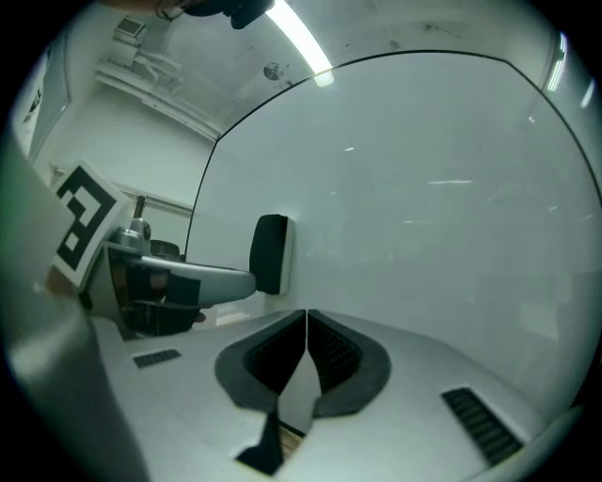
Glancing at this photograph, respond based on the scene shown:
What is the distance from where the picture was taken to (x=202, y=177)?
1.700ft

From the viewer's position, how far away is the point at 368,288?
14.1 cm

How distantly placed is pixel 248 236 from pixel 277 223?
0.335 ft

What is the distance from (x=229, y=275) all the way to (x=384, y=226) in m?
0.161

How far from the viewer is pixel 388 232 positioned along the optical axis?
14.1 cm

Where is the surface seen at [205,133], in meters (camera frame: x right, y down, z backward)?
(-1.239, -1.351, -1.341)

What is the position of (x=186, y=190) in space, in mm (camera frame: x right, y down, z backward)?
(-1455, -611, -1433)

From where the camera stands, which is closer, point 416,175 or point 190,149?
point 416,175

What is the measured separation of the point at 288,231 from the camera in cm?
18.9

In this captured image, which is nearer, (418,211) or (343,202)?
(418,211)

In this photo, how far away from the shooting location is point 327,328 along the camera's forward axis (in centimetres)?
7.7

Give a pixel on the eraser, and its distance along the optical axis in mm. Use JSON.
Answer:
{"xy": [271, 254], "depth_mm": 179}

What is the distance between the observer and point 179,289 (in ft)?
0.266

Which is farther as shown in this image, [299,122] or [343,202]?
[299,122]

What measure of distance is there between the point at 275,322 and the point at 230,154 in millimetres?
510

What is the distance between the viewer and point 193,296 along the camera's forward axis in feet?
0.284

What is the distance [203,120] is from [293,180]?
209.3cm

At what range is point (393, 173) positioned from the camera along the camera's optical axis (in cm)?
14.6
